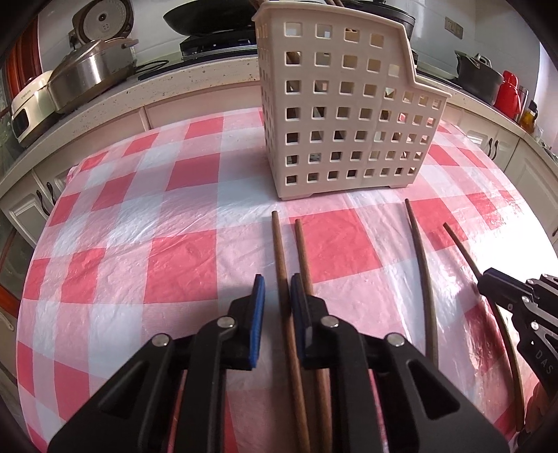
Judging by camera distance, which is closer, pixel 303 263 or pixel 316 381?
pixel 316 381

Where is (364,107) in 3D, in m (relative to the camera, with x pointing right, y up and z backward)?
(0.057, 0.081, -0.118)

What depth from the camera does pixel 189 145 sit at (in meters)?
0.25

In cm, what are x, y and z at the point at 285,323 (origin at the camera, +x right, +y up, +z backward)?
(0.4, -5.4, -11.6)

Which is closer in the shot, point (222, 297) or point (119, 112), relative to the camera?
point (222, 297)

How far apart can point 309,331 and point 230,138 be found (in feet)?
0.82

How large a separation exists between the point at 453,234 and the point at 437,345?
102mm

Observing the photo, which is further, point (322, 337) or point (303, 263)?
point (303, 263)

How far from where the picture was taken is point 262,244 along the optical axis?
153 millimetres

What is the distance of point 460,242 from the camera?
13.8 cm

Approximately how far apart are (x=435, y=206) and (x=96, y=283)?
1.060ft

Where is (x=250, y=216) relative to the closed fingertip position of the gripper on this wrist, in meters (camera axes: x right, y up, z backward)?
(-0.022, 0.045, -0.040)

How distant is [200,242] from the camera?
15.5cm

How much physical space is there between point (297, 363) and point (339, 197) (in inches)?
5.33

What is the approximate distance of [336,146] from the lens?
0.14m

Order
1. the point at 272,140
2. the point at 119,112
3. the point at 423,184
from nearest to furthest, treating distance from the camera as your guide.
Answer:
the point at 272,140
the point at 423,184
the point at 119,112

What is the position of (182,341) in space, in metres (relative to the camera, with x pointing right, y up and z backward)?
(-0.038, -0.044, -0.071)

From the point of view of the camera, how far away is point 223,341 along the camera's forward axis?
70mm

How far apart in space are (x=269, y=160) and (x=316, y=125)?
0.310 feet

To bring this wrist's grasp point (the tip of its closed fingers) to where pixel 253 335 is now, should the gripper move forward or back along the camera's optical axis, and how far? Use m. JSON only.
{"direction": "back", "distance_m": 0.058}

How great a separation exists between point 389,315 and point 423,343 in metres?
0.03

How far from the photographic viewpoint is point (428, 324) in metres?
0.11

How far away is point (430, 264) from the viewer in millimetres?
136

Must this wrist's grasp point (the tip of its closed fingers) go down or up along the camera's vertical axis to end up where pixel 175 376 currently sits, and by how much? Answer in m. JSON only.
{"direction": "down", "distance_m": 0.019}

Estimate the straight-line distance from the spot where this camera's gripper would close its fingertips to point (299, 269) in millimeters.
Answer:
19

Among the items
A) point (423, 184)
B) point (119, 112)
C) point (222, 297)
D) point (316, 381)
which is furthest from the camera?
point (119, 112)

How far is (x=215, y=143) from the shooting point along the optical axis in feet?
0.82
